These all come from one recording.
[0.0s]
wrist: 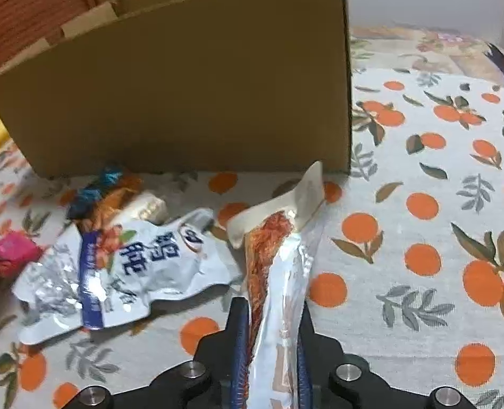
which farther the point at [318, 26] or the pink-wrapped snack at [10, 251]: The pink-wrapped snack at [10, 251].
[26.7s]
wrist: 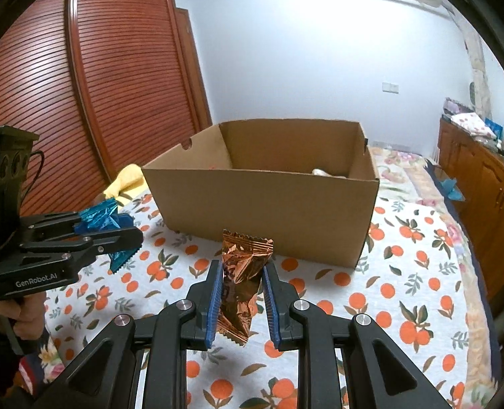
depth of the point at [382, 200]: 31.9 cm.
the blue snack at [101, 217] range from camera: 14.3 cm.
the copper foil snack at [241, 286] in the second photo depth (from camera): 10.9 cm.
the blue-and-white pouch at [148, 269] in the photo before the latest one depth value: 16.1 cm.
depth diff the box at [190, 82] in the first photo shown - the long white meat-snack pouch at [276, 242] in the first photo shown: 4.4 cm.
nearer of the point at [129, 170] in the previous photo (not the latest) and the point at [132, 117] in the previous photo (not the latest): The point at [132, 117] in the previous photo (not the latest).
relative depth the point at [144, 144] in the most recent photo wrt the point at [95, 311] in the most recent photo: 70.1 cm.
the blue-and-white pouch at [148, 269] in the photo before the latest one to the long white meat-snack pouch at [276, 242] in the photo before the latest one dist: 7.2 cm.
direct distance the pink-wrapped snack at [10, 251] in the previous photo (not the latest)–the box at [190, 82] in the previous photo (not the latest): 20.3 cm.
